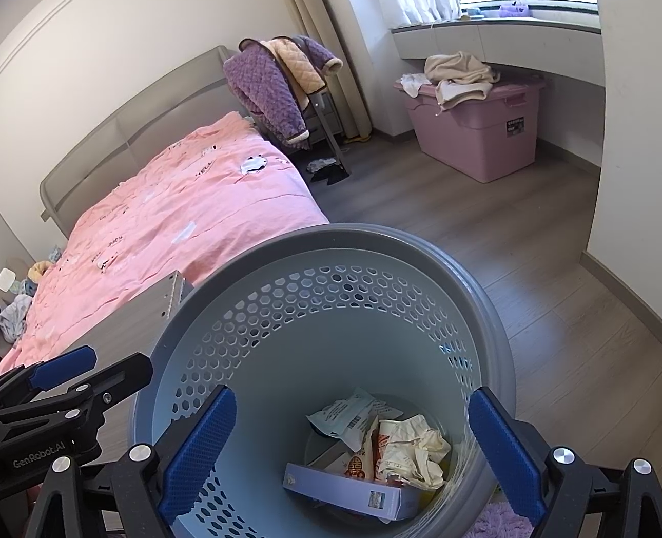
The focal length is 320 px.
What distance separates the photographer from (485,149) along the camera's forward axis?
46.93 inches

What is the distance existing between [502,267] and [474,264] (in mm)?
101

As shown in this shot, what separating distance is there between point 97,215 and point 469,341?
92.70 inches

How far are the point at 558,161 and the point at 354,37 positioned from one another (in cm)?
137.3

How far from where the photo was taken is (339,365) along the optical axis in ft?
1.118

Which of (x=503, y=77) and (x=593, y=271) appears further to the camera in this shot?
(x=503, y=77)

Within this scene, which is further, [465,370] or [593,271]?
[593,271]

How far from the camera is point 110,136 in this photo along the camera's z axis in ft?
5.827

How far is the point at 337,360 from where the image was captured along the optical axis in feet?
1.103

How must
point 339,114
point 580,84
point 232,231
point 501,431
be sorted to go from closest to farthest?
point 501,431
point 232,231
point 580,84
point 339,114

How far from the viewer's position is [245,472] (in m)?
0.260

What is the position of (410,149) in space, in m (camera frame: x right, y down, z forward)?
(0.478, -0.748, 1.813)

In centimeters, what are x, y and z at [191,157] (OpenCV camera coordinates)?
(-75.6, -61.8, 152.1)

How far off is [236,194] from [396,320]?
604 millimetres

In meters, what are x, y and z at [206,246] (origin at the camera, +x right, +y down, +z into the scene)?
(-0.242, -0.047, 0.580)

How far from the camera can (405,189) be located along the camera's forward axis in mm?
1500

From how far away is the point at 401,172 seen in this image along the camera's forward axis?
1634mm

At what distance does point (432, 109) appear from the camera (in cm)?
131.5

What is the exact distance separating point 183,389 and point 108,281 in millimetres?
703

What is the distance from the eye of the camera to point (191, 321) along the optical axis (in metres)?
0.252

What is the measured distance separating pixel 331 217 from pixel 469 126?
77.8cm

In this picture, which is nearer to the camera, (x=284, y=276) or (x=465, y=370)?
(x=465, y=370)

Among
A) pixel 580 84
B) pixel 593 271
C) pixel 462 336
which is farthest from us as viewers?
pixel 580 84
